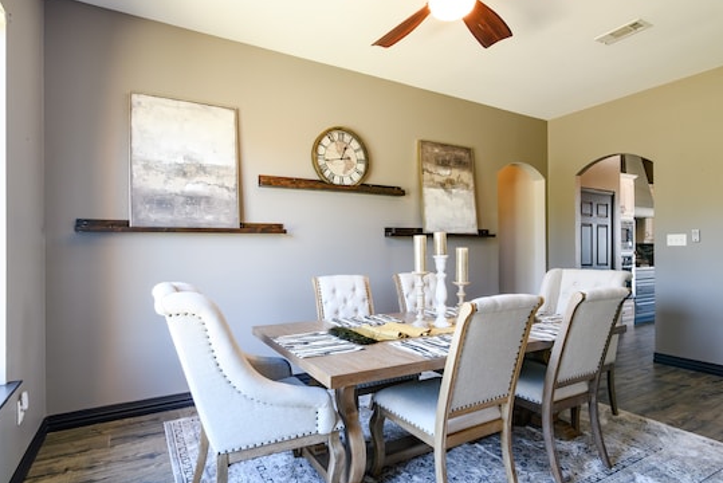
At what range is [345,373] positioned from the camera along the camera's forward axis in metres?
1.51

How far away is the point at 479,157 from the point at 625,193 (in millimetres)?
3709

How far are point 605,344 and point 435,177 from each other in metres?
2.47

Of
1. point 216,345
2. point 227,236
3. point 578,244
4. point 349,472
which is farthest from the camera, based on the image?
point 578,244

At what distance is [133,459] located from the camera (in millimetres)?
2182

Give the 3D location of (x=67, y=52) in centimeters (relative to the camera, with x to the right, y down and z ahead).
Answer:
(-193, -124, 266)

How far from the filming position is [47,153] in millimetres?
2569

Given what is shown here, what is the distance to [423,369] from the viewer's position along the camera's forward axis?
166 centimetres

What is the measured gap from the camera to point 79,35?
2693 millimetres

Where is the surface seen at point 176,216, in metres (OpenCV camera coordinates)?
(-1.34, -0.18, 2.91)

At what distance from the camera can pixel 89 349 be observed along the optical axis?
2.67 m

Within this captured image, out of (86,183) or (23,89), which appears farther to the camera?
(86,183)

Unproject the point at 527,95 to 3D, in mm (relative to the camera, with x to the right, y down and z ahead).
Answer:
(1792, -1565, 4387)

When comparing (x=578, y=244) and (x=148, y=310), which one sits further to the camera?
(x=578, y=244)

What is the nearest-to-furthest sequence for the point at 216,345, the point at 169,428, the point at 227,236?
1. the point at 216,345
2. the point at 169,428
3. the point at 227,236

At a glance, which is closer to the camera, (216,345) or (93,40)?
(216,345)

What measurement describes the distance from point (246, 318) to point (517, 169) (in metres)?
4.35

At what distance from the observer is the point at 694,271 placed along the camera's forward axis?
3934mm

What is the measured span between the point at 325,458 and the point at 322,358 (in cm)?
67

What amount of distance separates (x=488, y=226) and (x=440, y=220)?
0.76 meters

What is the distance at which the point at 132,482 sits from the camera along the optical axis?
1.96 metres

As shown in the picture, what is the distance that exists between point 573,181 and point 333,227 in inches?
125

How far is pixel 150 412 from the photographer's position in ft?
9.24
